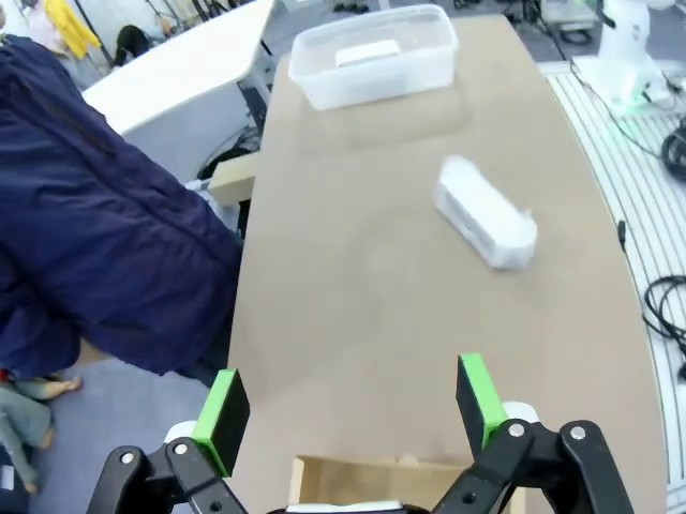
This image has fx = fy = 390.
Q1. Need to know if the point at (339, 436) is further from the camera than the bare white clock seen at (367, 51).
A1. no

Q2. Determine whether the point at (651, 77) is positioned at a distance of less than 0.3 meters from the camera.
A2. no

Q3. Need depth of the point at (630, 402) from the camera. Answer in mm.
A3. 375

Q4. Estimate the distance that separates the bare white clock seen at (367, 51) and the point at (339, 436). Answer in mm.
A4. 706

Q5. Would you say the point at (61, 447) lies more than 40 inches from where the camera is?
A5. yes

